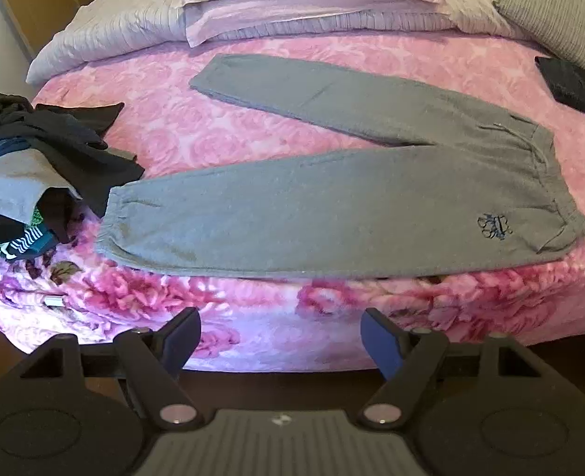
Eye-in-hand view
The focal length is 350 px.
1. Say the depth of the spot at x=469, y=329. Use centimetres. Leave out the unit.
57.4
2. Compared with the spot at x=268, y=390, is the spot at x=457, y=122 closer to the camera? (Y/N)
Y.
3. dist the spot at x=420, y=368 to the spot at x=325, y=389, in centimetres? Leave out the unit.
83.0
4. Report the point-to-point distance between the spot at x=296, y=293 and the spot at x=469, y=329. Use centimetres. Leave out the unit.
34.5
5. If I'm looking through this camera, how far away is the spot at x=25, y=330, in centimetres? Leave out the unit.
58.4
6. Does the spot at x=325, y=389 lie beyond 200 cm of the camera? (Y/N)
N.
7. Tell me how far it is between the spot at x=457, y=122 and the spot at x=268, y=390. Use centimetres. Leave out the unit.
77.9
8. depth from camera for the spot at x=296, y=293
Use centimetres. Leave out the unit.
49.2
